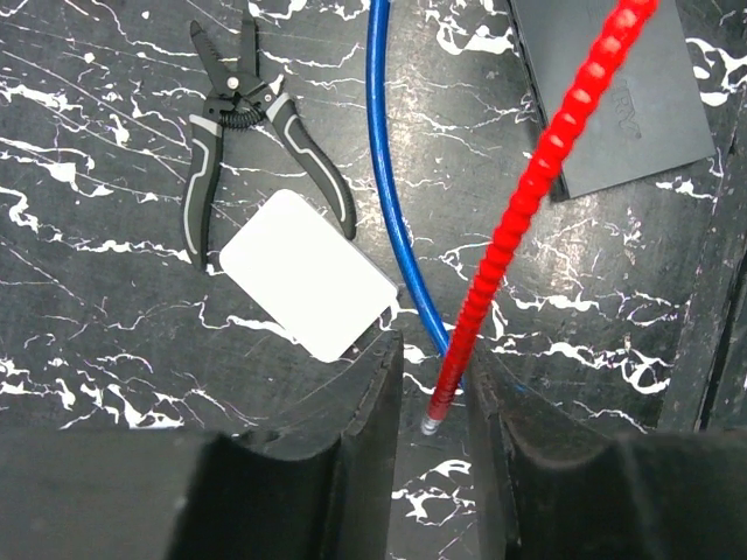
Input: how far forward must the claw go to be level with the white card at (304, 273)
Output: 13.3 cm
